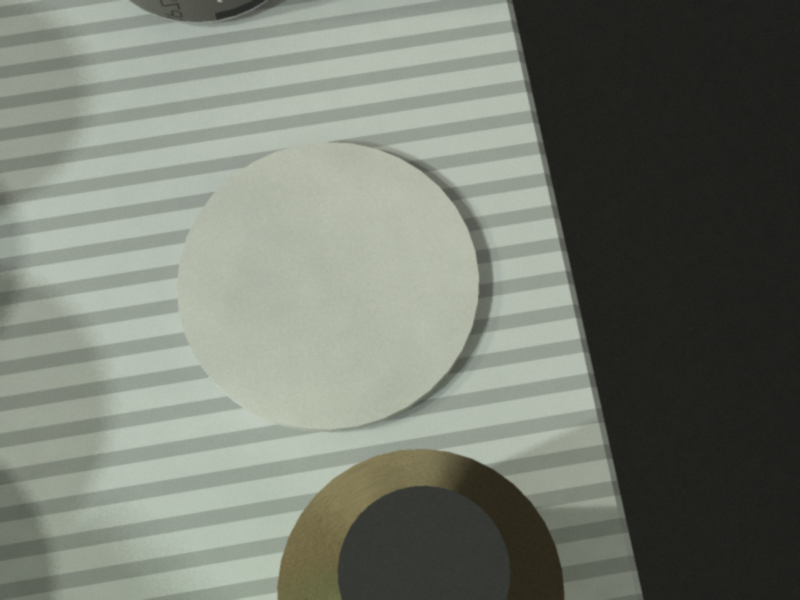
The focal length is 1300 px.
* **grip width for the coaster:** 86 millimetres.
